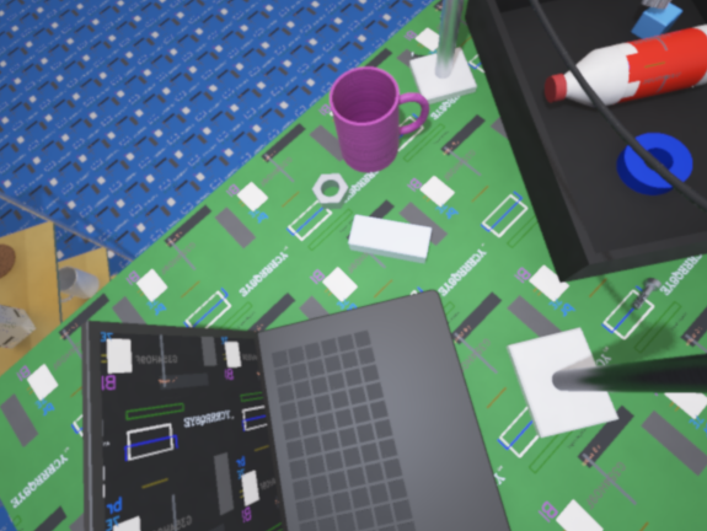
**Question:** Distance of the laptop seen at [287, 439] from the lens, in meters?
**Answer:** 0.433 m.

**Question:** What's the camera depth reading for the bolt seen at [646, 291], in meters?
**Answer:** I'd say 0.443 m.

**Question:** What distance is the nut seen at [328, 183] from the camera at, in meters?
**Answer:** The camera is 0.518 m from the nut seen at [328, 183].

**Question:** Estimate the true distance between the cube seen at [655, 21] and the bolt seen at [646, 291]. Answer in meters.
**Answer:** The distance is about 0.348 m.

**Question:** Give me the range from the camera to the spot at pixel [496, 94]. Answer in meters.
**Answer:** It's about 0.530 m away.

